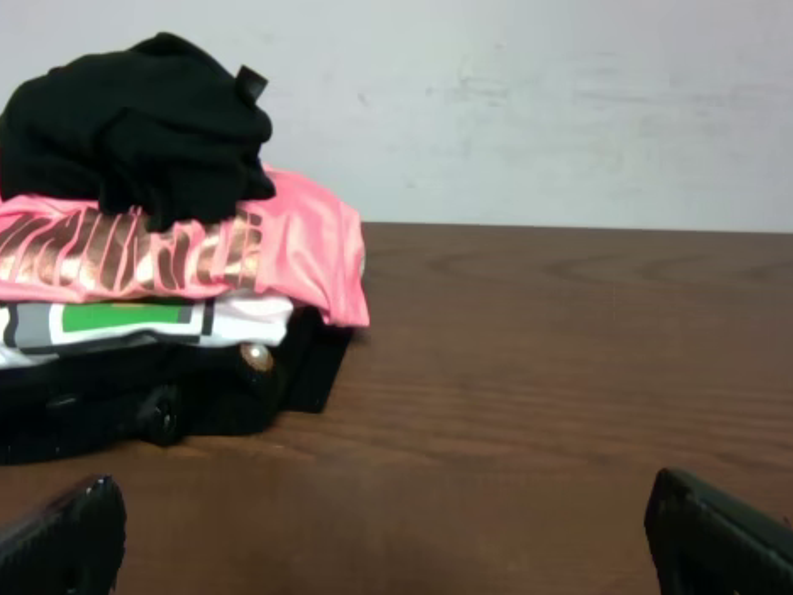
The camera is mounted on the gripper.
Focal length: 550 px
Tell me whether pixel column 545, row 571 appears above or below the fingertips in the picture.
below
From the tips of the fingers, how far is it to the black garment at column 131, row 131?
about 26.7 centimeters
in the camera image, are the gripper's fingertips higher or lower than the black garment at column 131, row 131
lower
